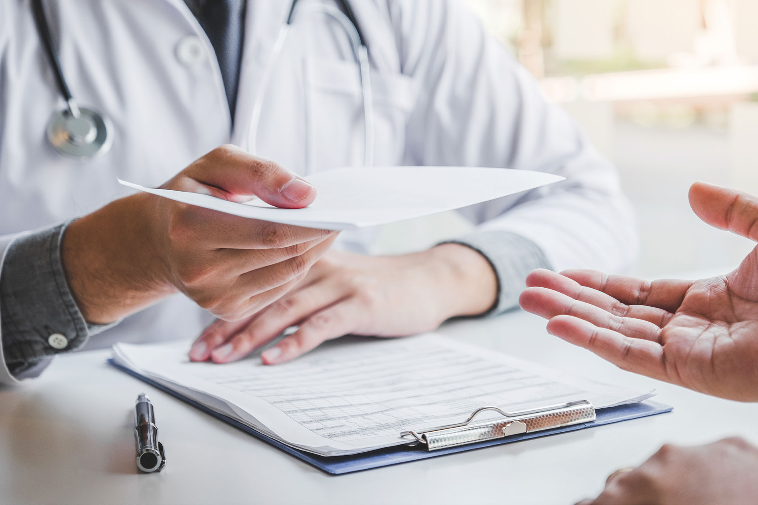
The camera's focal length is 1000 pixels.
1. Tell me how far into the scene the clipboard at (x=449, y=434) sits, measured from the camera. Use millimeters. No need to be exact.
approx. 612 mm
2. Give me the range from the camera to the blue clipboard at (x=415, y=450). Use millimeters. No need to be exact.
approx. 608 mm
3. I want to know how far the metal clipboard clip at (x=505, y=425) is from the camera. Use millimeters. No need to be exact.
approx. 622 mm
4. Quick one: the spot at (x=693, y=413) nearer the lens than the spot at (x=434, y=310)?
yes
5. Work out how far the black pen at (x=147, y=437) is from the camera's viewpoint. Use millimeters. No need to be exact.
approx. 615 mm
